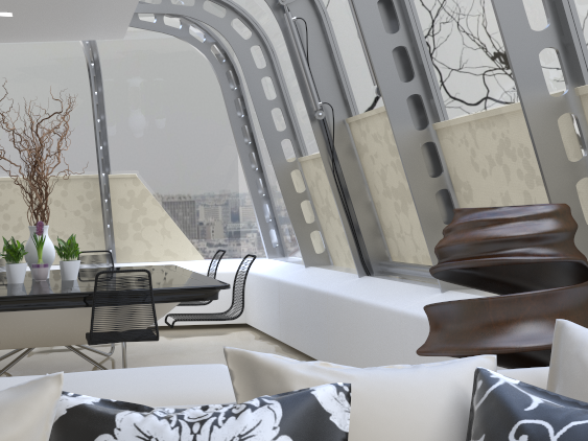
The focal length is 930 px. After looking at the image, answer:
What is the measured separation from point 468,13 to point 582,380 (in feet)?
10.9

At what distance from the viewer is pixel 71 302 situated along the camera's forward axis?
606 cm

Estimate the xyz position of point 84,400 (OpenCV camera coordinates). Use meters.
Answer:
(-0.38, 0.33, 1.68)

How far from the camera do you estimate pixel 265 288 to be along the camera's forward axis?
356 inches

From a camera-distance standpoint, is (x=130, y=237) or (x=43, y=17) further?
(x=130, y=237)

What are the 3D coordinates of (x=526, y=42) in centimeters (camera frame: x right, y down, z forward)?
(101, -77, 403)

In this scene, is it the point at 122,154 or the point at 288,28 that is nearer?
the point at 288,28

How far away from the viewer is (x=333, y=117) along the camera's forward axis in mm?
6862

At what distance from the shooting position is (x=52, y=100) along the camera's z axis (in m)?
10.0

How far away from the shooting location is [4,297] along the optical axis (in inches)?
232

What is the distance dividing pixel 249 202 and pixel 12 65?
2927 mm

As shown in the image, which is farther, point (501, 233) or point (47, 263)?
point (47, 263)

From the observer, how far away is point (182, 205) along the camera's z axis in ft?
34.1

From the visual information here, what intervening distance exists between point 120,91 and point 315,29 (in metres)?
3.70

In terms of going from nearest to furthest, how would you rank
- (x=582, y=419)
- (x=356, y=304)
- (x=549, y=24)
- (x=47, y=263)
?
(x=582, y=419) → (x=549, y=24) → (x=356, y=304) → (x=47, y=263)

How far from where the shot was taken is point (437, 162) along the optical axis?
567 centimetres

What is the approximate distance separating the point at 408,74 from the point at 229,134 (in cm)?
475

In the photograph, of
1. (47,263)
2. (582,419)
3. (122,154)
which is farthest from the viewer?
(122,154)

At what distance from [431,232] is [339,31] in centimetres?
188

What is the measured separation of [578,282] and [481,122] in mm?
1747

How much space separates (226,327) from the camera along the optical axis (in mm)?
10124

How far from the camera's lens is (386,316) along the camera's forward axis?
5784mm

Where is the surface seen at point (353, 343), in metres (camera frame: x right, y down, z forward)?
(0.41, 0.86, 6.45)
